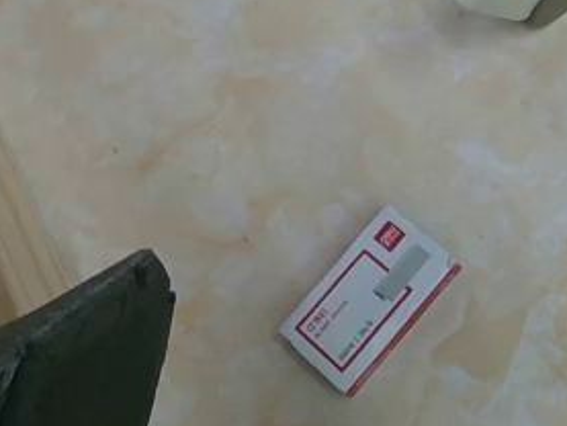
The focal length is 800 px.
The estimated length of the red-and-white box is 0.07 meters.
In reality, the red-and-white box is 0.04 meters wide.
